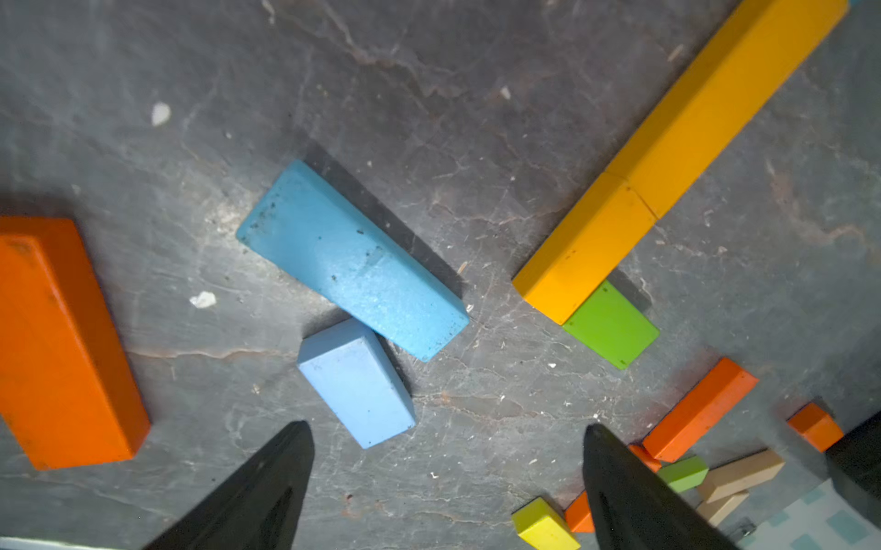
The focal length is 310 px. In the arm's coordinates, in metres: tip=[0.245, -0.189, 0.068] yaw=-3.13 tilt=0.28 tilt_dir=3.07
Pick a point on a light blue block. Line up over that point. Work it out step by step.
Light blue block: pixel (304, 228)
Spot straight below the gripper: (417, 345)
Gap right in the picture ≈ -0.034 m
Gap up in the picture ≈ 0.053 m
Picture right, in the arm's axes = (cos(yaw), sin(yaw)) = (cos(-3.13), sin(-3.13)) = (-1.000, -0.012)
Picture up, in the arm's axes = (-sin(yaw), cos(yaw)) = (0.012, -1.000)
Move = gap right × picture right + gap up × picture up = -0.034 × (-1.000, -0.012) + 0.053 × (0.012, -1.000) = (0.035, -0.053) m
Goal = tip + move = (0.245, -0.189) + (0.035, -0.053) = (0.280, -0.242) m
Length of the move = √(0.035² + (-0.053)²) = 0.064 m
Lined up before moving (within 0.02 m)? 0.064 ≥ 0.02, so no
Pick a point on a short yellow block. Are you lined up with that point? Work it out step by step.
Short yellow block: pixel (539, 525)
Spot straight below the gripper: (417, 345)
Gap right in the picture ≈ 0.087 m
Gap up in the picture ≈ -0.190 m
Picture right, in the arm's axes = (cos(yaw), sin(yaw)) = (cos(-3.13), sin(-3.13)) = (-1.000, -0.012)
Picture up, in the arm's axes = (-sin(yaw), cos(yaw)) = (0.012, -1.000)
Move = gap right × picture right + gap up × picture up = 0.087 × (-1.000, -0.012) + (-0.190) × (0.012, -1.000) = (-0.089, 0.189) m
Goal = tip + move = (0.245, -0.189) + (-0.089, 0.189) = (0.156, 0.000) m
Length of the move = √((-0.089)² + 0.189²) = 0.209 m
Lined up (within 0.02 m)? 0.209 ≥ 0.02, so no
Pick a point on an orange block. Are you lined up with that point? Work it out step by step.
Orange block: pixel (726, 384)
Spot straight below the gripper: (417, 345)
Gap right in the picture ≈ 0.218 m
Gap up in the picture ≈ -0.084 m
Picture right, in the arm's axes = (cos(yaw), sin(yaw)) = (cos(-3.13), sin(-3.13)) = (-1.000, -0.012)
Picture up, in the arm's axes = (-sin(yaw), cos(yaw)) = (0.012, -1.000)
Move = gap right × picture right + gap up × picture up = 0.218 × (-1.000, -0.012) + (-0.084) × (0.012, -1.000) = (-0.219, 0.081) m
Goal = tip + move = (0.245, -0.189) + (-0.219, 0.081) = (0.026, -0.108) m
Length of the move = √((-0.219)² + 0.081²) = 0.233 m
Lined up (within 0.02 m)? 0.233 ≥ 0.02, so no
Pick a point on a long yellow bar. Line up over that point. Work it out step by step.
Long yellow bar: pixel (772, 33)
Spot straight below the gripper: (417, 345)
Gap right in the picture ≈ 0.131 m
Gap up in the picture ≈ 0.106 m
Picture right, in the arm's axes = (cos(yaw), sin(yaw)) = (cos(-3.13), sin(-3.13)) = (-1.000, -0.012)
Picture up, in the arm's axes = (-sin(yaw), cos(yaw)) = (0.012, -1.000)
Move = gap right × picture right + gap up × picture up = 0.131 × (-1.000, -0.012) + 0.106 × (0.012, -1.000) = (-0.130, -0.108) m
Goal = tip + move = (0.245, -0.189) + (-0.130, -0.108) = (0.115, -0.297) m
Length of the move = √((-0.130)² + (-0.108)²) = 0.169 m
Lined up before moving (within 0.02 m)? 0.169 ≥ 0.02, so no
